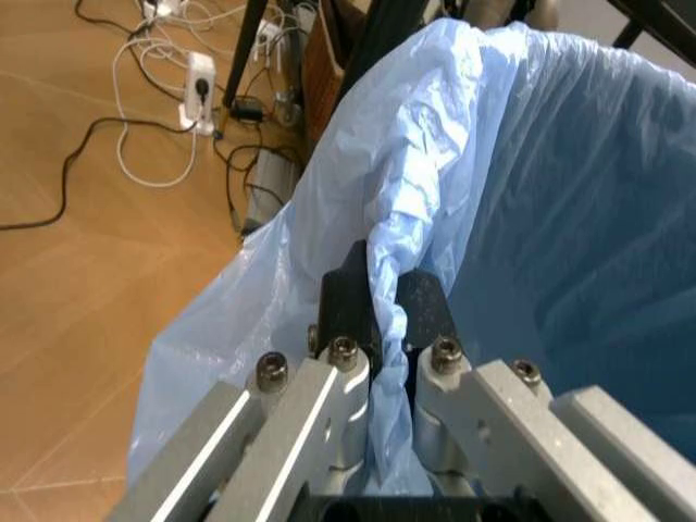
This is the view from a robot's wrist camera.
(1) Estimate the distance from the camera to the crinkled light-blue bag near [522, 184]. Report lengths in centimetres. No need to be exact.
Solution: 19 cm.
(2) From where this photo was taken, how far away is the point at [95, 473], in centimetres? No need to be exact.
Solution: 56 cm.
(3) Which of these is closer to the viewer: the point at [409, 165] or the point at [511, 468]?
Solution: The point at [511, 468].
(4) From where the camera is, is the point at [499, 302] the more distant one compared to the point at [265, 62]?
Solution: No.
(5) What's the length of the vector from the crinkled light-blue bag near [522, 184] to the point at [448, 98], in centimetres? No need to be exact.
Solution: 10 cm.
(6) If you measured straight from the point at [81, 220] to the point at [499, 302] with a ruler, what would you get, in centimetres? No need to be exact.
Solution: 87 cm.
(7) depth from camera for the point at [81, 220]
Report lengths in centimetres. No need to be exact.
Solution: 76 cm.
